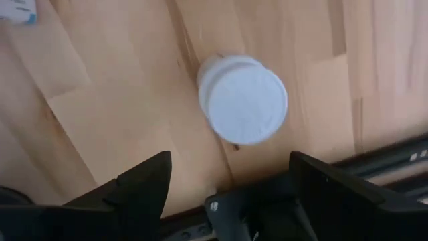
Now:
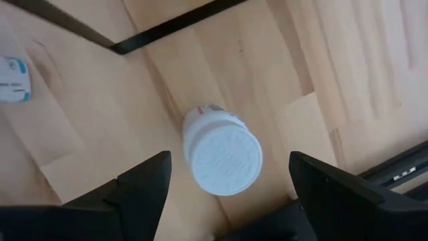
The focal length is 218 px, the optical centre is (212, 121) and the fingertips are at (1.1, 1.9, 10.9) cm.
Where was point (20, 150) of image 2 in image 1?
[25, 77]
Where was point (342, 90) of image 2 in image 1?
[377, 55]
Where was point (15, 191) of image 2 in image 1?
[22, 120]
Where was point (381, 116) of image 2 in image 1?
[414, 89]
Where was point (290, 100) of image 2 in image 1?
[318, 59]
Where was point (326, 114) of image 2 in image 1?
[354, 81]
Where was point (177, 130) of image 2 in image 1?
[191, 76]
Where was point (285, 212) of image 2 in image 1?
[290, 176]
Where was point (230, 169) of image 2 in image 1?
[250, 115]
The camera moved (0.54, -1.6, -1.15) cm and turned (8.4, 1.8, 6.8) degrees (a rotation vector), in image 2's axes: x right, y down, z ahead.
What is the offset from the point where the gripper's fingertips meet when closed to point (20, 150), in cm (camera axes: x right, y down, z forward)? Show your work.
In image 1: (25, 77)
Lens distortion: small
With the camera's turn undone = (25, 77) rotated by (-8.4, -1.8, -6.8) degrees = (13, 132)
Disparity in y = 132 - 150 = -18 px
Pixels from centre = 132 - 121 = 11 px
Depth = (focal length · move down - pixels from centre · move ahead) / disparity = (218 · (-1.6) - 11 · (-1.15)) / (-18) = (-348.8 - (-12.65)) / (-18) = -336.15 / (-18) = 18.7 cm
Right of the camera ≈ -16.7 cm
Down from the camera ≈ 2.5 cm
Offset = (right, down, depth) - fingertips = (-16.7, 2.5, 18.7) - (1.1, 1.9, 10.9) = (-17.8, 0.6, 7.8) cm
Would the fingertips close on that exact spot? no
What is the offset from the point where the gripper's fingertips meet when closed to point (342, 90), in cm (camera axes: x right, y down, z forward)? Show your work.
In image 1: (377, 55)
Lens distortion: small
With the camera's turn undone = (377, 55) rotated by (-8.4, -1.8, -6.8) degrees = (354, 72)
Disparity in y = 72 - 90 = -18 px
Pixels from centre = 72 - 121 = -49 px
Depth = (focal length · move down - pixels from centre · move ahead) / disparity = (218 · (-1.6) - (-49) · (-1.15)) / (-18) = (-348.8 - 56.35) / (-18) = -405.15 / (-18) = 22.5 cm
Right of the camera ≈ 13.7 cm
Down from the camera ≈ -3.3 cm
Offset = (right, down, depth) - fingertips = (13.7, -3.3, 22.5) - (1.1, 1.9, 10.9) = (12.6, -5.2, 11.6) cm
Would the fingertips close on that exact spot? no
